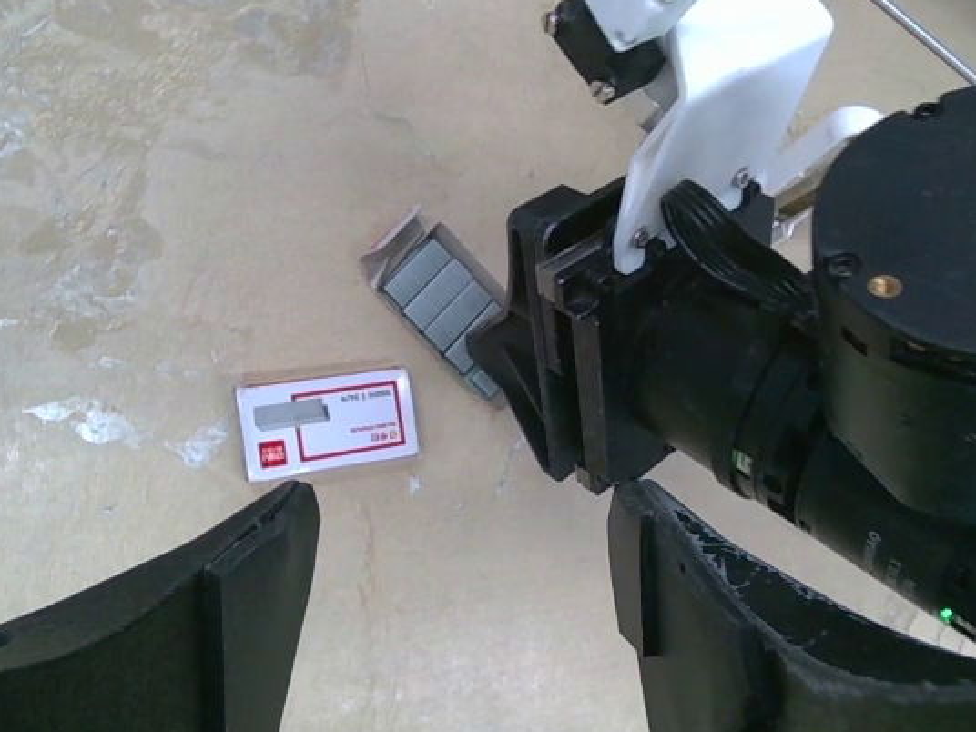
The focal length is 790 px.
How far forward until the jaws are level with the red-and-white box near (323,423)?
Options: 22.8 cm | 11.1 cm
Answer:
11.1 cm
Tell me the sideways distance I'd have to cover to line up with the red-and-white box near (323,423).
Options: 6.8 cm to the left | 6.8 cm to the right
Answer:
6.8 cm to the left
